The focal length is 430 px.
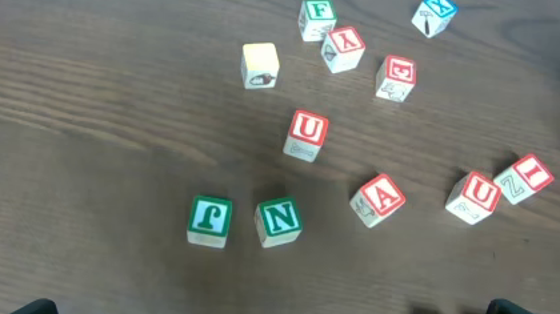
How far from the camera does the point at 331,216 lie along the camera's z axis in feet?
1.229

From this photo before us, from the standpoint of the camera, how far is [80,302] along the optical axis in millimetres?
310

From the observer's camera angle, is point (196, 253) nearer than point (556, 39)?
Yes

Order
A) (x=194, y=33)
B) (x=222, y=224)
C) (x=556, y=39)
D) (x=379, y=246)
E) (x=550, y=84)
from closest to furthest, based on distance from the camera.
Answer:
(x=222, y=224) → (x=379, y=246) → (x=194, y=33) → (x=550, y=84) → (x=556, y=39)

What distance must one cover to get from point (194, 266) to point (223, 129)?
0.128 metres

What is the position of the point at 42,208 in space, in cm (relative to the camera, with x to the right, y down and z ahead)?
(-19.0, 4.1, 33.7)

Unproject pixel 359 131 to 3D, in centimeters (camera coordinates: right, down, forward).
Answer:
(7.6, -2.5, 42.0)

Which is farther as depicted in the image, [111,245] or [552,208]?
[552,208]

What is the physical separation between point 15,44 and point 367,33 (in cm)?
35.6

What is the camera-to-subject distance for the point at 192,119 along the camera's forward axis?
39.7cm

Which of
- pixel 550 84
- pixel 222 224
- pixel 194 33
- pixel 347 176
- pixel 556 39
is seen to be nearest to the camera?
pixel 222 224

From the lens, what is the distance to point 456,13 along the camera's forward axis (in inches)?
20.55

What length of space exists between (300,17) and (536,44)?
11.29 inches

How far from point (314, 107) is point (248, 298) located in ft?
0.632

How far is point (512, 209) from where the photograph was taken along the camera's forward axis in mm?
407

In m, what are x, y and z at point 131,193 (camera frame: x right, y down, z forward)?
(-0.124, 0.031, 0.355)

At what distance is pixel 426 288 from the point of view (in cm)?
35.8

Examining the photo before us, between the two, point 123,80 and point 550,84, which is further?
point 550,84

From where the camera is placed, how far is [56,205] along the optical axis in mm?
340

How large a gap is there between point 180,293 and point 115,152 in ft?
0.442

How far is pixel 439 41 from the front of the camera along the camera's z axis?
494 mm

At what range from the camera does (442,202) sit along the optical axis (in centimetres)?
39.8
